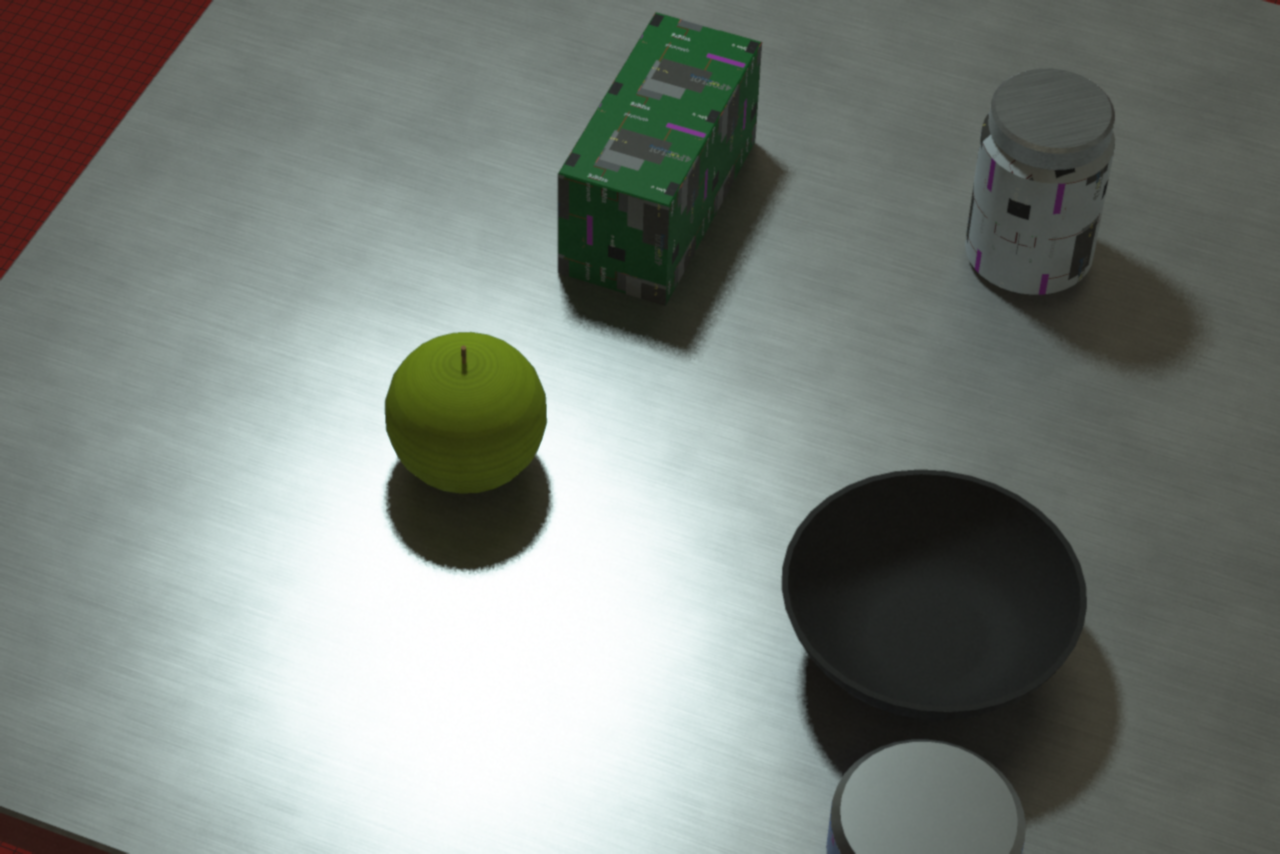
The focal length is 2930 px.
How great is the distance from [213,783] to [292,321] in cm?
28.4

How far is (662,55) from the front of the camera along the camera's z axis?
1531mm

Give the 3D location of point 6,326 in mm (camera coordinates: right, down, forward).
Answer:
(-324, -51, 1496)

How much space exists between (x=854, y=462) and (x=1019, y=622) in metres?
0.127

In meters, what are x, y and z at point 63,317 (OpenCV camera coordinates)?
(-0.295, -0.056, 1.501)

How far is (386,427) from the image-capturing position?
1409mm

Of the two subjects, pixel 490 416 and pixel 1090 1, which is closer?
pixel 490 416

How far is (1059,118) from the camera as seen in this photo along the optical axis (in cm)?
145.8

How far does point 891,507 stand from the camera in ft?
4.578

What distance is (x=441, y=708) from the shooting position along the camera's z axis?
1346 millimetres

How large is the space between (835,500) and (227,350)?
0.329 m

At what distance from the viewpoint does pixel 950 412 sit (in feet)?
4.825

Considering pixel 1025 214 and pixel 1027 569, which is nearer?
pixel 1027 569

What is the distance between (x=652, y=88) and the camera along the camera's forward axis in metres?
1.514

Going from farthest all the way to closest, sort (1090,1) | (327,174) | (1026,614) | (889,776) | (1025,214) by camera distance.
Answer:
(1090,1), (327,174), (1025,214), (1026,614), (889,776)

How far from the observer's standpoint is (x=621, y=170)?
1.474 meters

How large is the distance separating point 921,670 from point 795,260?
0.272m
